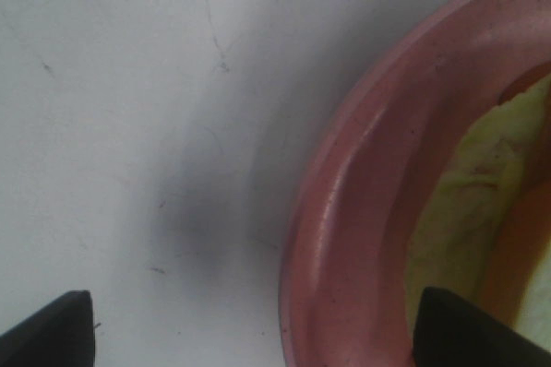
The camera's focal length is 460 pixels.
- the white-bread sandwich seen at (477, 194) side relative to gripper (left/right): Right.
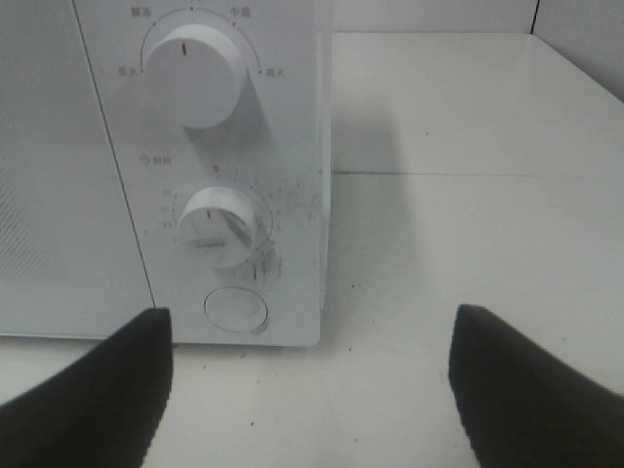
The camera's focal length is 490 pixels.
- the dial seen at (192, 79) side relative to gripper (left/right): Left.
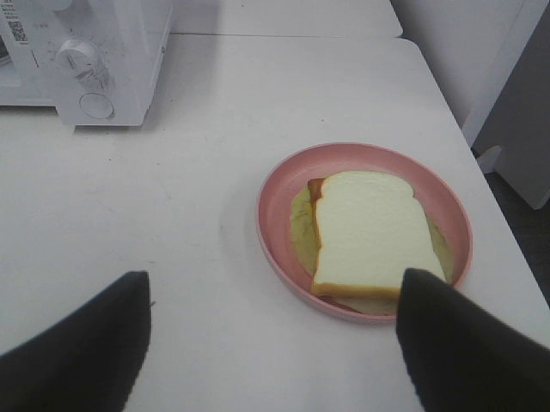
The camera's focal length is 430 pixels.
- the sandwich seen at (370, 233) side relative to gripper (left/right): Right.
